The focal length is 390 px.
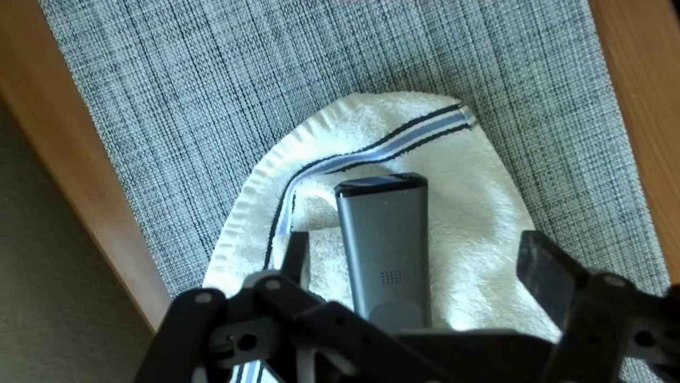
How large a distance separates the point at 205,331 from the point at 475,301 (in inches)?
7.28

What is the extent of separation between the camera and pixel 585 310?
9.4 centimetres

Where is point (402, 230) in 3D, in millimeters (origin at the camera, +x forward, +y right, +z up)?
(212, 33, -20)

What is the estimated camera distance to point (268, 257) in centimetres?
25.3

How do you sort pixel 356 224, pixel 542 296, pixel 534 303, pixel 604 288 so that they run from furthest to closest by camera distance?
1. pixel 534 303
2. pixel 356 224
3. pixel 542 296
4. pixel 604 288

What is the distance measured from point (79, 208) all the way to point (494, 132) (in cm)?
29.0

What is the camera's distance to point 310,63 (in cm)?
25.8

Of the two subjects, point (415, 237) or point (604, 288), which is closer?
point (604, 288)

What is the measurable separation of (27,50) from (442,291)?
312 millimetres

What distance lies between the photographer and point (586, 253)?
0.886 feet

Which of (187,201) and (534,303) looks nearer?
(534,303)

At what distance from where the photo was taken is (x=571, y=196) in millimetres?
266

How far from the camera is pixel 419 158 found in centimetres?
24.9

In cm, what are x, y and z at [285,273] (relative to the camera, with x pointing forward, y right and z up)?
(12.4, -1.8, -2.5)

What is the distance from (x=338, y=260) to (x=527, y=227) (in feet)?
0.39

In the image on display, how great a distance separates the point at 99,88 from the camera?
261 mm

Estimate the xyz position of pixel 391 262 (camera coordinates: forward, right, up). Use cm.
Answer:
(21.5, 2.7, -3.8)

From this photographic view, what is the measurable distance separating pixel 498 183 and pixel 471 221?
0.03 metres

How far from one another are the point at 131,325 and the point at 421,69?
27.8 cm

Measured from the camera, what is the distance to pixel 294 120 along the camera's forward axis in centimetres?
26.2

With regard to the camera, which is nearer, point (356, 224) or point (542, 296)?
point (542, 296)

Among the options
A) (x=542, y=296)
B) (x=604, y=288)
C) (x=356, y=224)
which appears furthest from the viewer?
(x=356, y=224)

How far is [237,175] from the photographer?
26.8 cm
